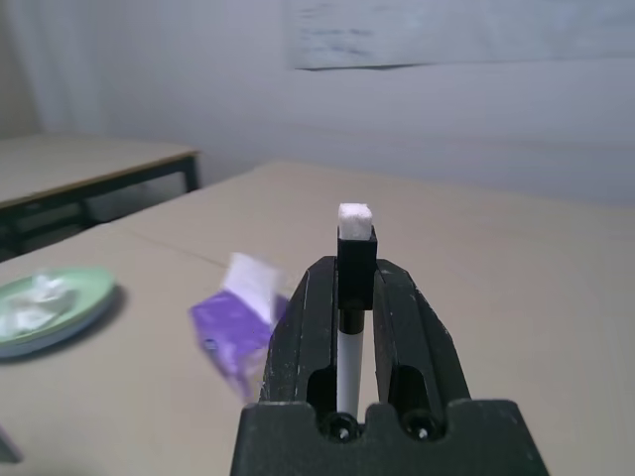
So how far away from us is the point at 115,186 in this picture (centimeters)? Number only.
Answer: 128.9
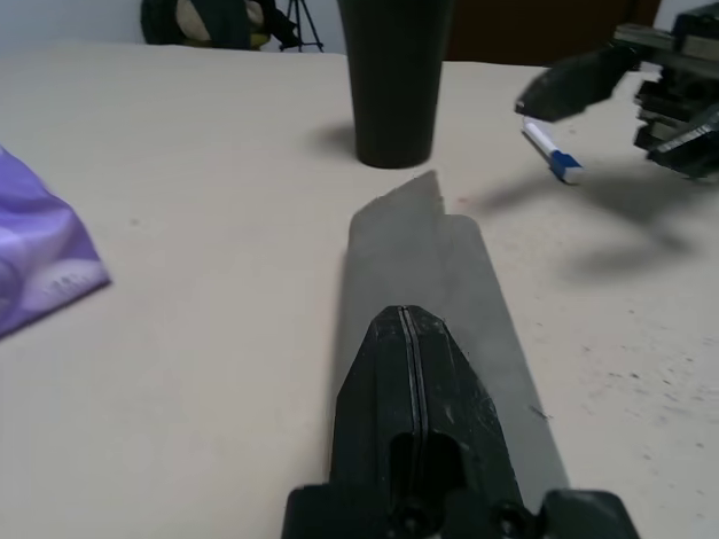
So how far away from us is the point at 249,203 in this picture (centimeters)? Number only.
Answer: 30.3
